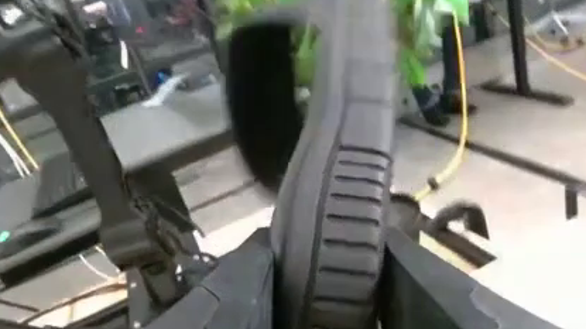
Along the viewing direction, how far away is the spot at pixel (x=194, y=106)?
1.19 meters

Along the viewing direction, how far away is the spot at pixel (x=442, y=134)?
3.02 meters

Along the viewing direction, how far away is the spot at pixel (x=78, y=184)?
1.04 meters

